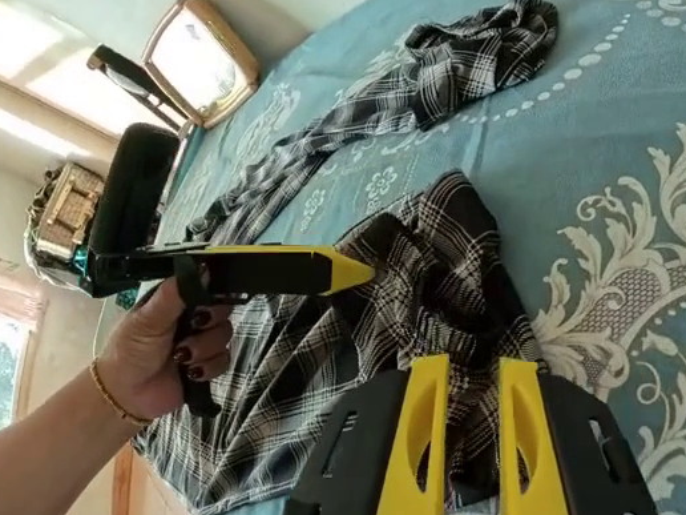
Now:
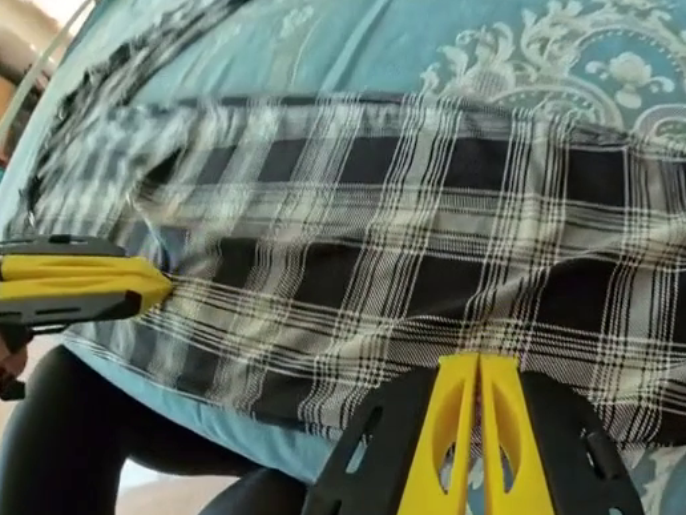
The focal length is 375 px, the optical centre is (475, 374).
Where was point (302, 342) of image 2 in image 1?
out of view
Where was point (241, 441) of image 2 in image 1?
out of view
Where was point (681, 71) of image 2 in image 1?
out of view
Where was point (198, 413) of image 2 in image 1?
out of view
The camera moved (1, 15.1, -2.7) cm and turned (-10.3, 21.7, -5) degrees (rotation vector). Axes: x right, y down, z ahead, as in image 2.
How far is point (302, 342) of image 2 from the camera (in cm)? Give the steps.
Same point in image 1: out of view, so can't triangulate
Depth by eye ≈ 24.7 cm
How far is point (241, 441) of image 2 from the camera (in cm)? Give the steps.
Same point in image 1: out of view, so can't triangulate
Depth by eye ≈ 25.6 cm
